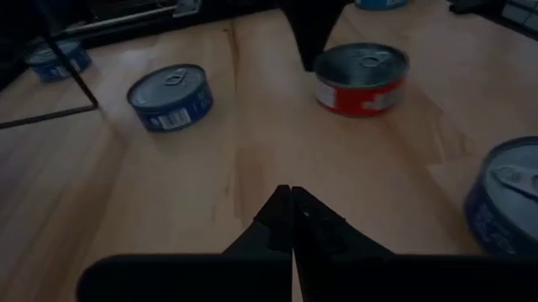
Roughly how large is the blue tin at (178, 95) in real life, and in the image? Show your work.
True span ~ 7.5 cm
Edges: (136, 110), (207, 86)
Span in the image = sqrt((207 - 136)**2 + (110 - 86)**2) = 75 px
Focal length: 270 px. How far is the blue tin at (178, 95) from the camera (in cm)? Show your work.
Depth = focal length * true span / span in the image = 270 * 7.5 / 75 = 27.0 cm
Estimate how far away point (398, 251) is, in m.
0.159
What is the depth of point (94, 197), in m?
0.231
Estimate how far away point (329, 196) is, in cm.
19.4
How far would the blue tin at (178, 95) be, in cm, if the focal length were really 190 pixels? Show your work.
Depth = focal length * true span / span in the image = 190 * 7.5 / 75 = 19.0 cm
